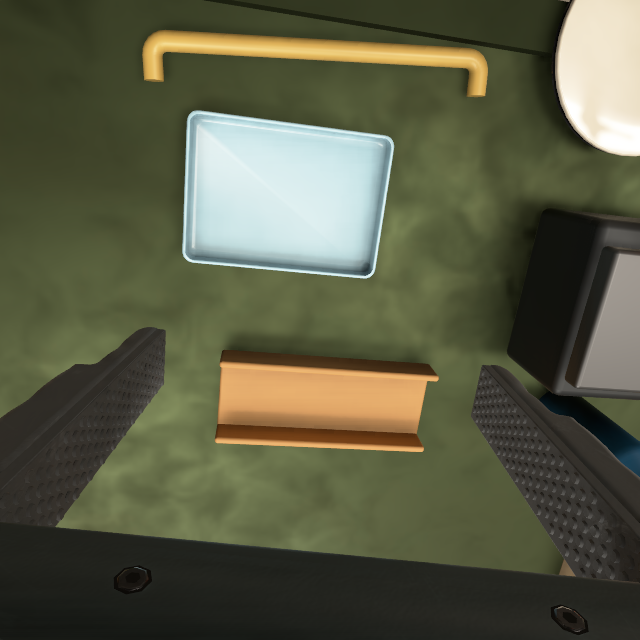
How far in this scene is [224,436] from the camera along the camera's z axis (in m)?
0.506

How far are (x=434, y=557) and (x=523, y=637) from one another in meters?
0.628

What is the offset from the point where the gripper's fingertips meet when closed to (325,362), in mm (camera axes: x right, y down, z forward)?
(5, 21, 298)

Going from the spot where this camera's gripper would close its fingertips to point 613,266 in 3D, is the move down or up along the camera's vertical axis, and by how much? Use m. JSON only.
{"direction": "up", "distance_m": 0.064}

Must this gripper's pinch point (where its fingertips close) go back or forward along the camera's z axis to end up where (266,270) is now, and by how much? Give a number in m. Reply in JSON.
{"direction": "forward", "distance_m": 0.280}

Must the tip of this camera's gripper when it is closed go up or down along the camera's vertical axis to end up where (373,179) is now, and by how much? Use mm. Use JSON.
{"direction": "up", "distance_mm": 154}

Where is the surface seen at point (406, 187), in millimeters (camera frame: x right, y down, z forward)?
(82, -126, 476)

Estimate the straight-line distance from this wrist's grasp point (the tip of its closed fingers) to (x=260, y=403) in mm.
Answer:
331

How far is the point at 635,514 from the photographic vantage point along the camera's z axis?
0.370 ft

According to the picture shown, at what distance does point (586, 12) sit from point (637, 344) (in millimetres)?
278

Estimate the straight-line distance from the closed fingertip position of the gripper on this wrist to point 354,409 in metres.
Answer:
0.343

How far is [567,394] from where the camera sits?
0.453 metres

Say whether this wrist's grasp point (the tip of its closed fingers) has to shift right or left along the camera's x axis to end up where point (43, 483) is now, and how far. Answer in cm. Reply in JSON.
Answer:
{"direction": "left", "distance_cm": 6.3}

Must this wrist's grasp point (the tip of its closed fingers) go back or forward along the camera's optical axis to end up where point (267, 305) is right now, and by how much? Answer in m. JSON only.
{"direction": "forward", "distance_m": 0.291}

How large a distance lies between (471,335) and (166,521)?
397 millimetres

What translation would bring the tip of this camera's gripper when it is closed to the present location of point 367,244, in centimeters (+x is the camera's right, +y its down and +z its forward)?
(4.5, -9.6, 27.9)

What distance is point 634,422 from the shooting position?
1.944ft

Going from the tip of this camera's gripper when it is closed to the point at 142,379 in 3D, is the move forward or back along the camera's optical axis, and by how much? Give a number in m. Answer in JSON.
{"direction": "back", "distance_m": 0.032}

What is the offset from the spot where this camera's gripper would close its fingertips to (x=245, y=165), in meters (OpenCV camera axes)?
(-0.068, -0.162, 0.244)

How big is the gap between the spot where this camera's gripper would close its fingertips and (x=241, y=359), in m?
0.291
